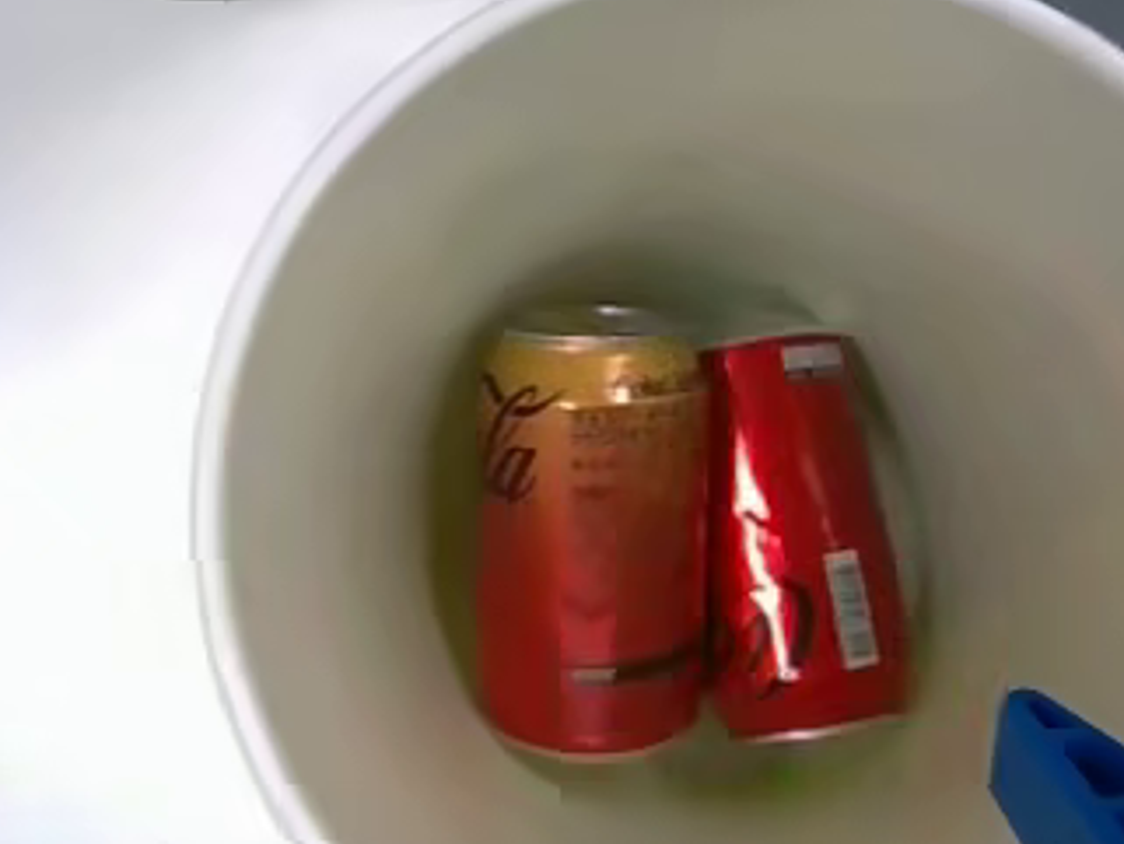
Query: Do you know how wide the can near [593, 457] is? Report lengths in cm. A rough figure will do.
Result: The real width of the can near [593, 457] is roughly 6 cm.
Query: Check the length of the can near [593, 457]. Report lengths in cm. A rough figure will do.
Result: At its longest, the can near [593, 457] measures roughly 12 cm.
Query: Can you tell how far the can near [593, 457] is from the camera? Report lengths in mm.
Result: The can near [593, 457] is at a depth of 368 mm.
